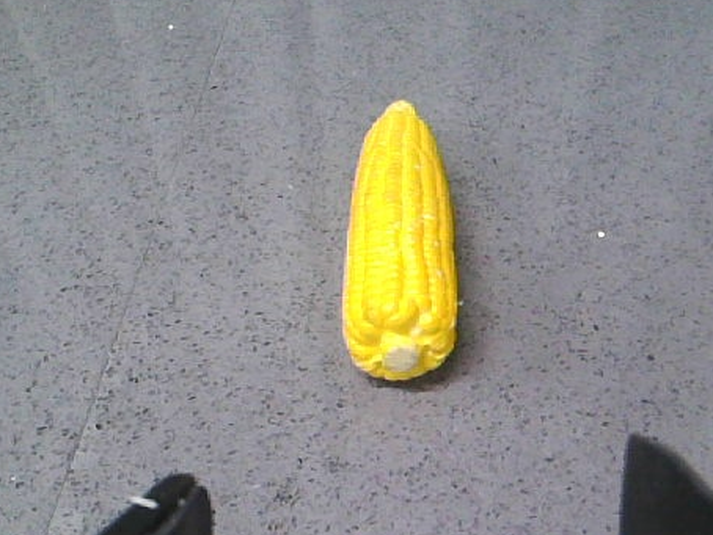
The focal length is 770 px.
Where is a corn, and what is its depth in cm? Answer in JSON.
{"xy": [399, 292], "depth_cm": 29.8}
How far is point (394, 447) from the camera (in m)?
0.31
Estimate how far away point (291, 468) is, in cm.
30.1
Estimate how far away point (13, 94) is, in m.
0.46
